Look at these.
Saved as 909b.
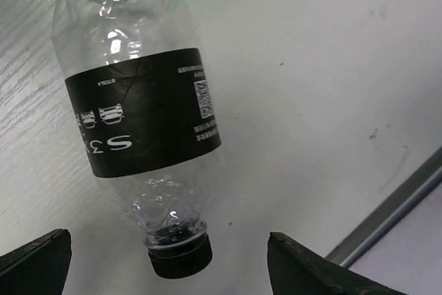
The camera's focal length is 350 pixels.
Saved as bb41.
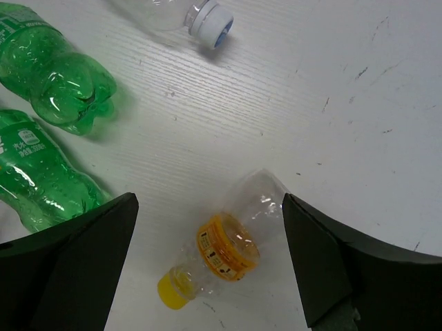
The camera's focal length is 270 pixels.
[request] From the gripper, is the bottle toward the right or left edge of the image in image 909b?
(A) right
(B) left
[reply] (B)
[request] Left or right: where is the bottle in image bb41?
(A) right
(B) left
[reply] (B)
